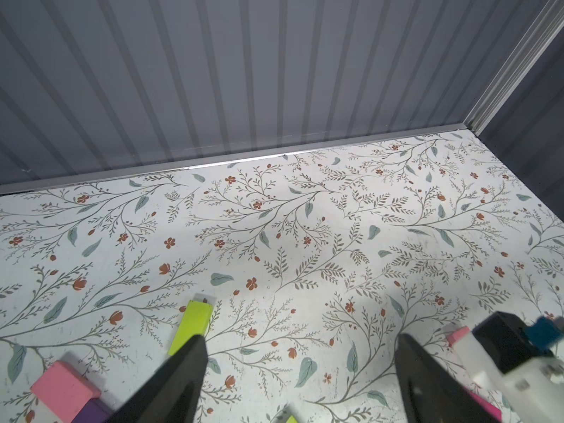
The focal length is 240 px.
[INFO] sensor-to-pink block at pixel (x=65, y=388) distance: 26 cm
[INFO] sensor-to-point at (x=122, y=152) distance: 46 cm
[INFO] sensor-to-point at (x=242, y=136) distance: 50 cm
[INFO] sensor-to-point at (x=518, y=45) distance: 47 cm
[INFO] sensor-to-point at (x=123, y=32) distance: 33 cm
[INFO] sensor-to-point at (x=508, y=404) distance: 27 cm
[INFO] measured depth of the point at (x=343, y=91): 47 cm
